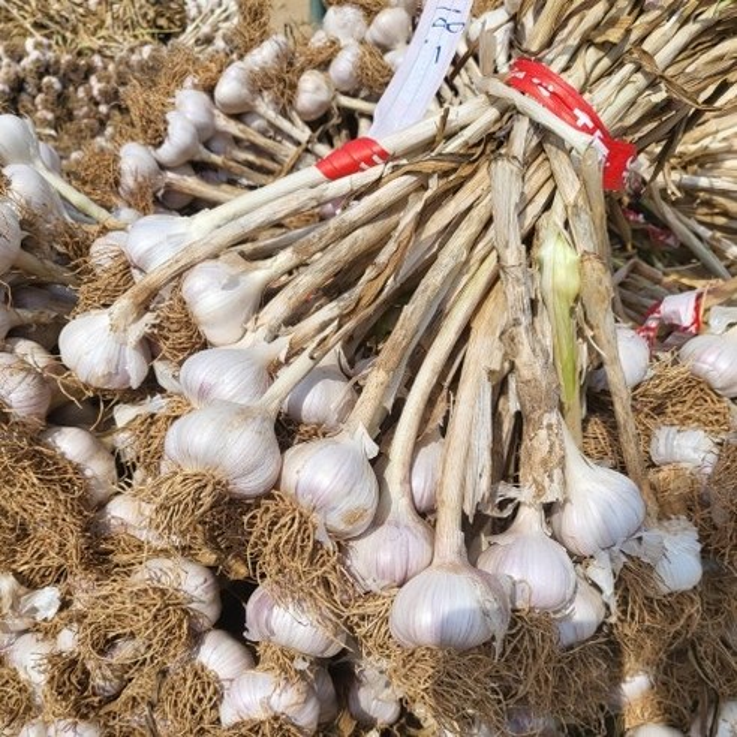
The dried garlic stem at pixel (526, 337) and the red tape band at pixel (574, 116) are 14cm apart.
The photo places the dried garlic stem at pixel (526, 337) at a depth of 63cm.
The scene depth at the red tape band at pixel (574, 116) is 68cm.
